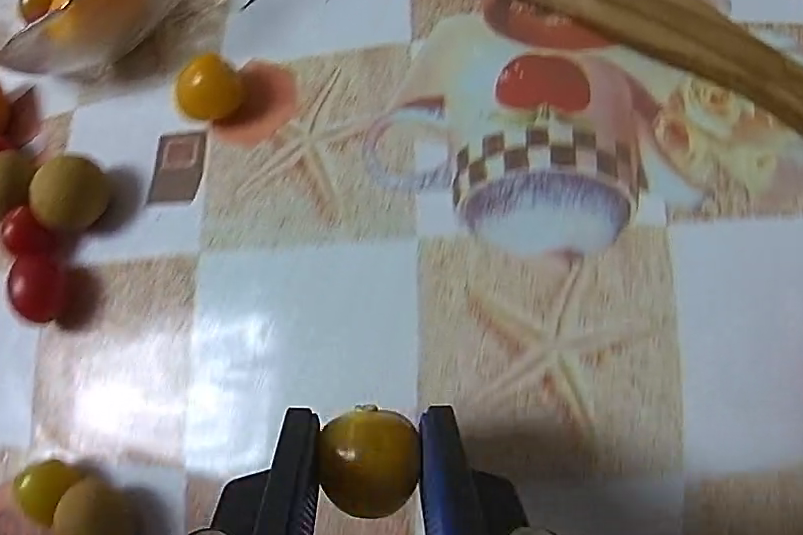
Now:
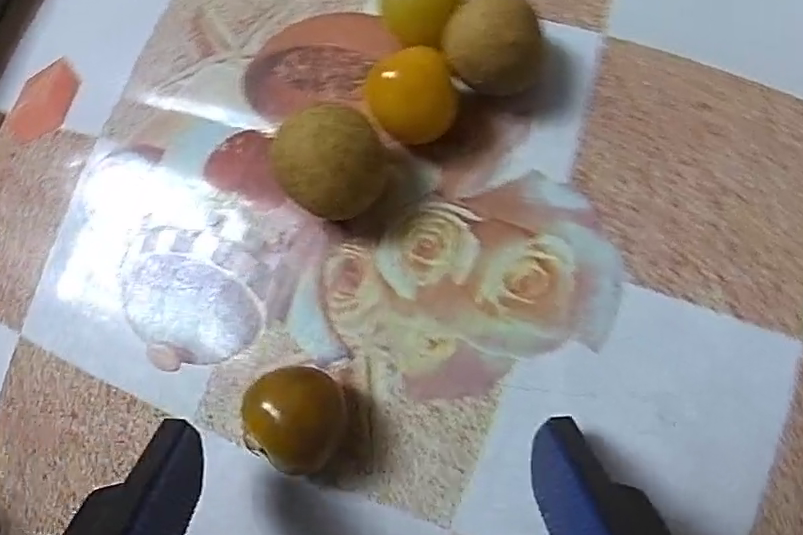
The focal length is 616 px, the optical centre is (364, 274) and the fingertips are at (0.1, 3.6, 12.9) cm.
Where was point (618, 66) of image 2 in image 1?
[201, 502]
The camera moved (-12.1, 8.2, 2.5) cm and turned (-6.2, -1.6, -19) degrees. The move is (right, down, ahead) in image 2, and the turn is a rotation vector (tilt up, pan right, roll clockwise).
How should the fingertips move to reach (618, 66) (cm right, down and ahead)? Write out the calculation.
In image 1: (201, 502)
Lens distortion: too large to triangulate
Estimated depth ~ 14.1 cm
Right of the camera ~ 6.5 cm
Down from the camera ~ -5.3 cm
Offset = (right, down, depth) - fingertips = (6.5, -5.3, 14.1) - (0.1, 3.6, 12.9) = (6.4, -8.9, 1.2) cm
Between the fingers? no
